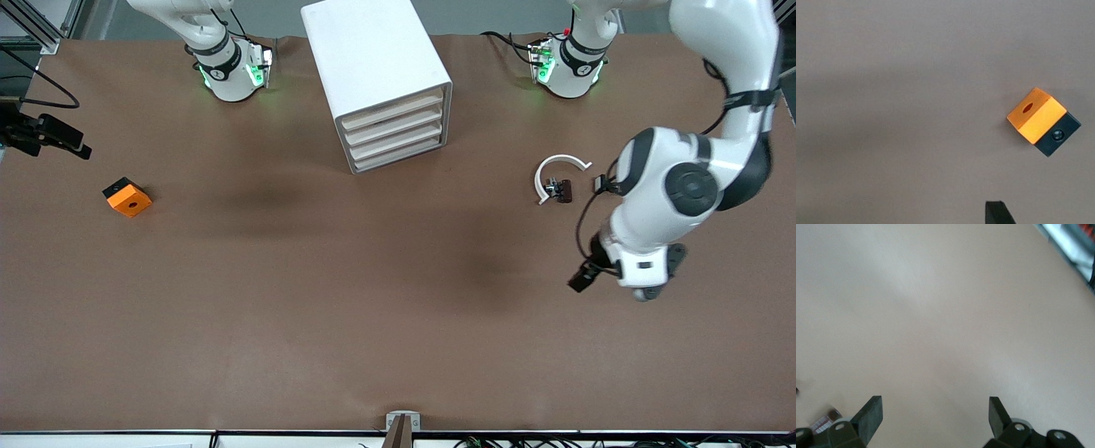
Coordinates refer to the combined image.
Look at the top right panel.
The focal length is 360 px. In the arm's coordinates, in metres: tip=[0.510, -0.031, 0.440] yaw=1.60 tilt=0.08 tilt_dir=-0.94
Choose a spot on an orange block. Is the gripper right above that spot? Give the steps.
Orange block: pixel (1042, 119)
Where the gripper would land: (912, 71)
Error right in the image ≈ 0.197 m
Error up in the image ≈ -0.063 m
Image right, in the arm's axes = (cos(yaw), sin(yaw)) = (cos(1.60), sin(1.60)) = (-0.029, 1.000)
Image up, in the arm's axes = (-sin(yaw), cos(yaw)) = (-1.000, -0.029)
Move = error right × image right + error up × image up = 0.197 × (-0.029, 1.000) + (-0.063) × (-1.000, -0.029) = (0.057, 0.199) m
Target = tip + move = (0.510, -0.031) + (0.057, 0.199) = (0.567, 0.168) m
Length of the move = √(0.057² + 0.199²) = 0.207 m
Lined up (within 0.02 m)? 0.207 ≥ 0.02, so no
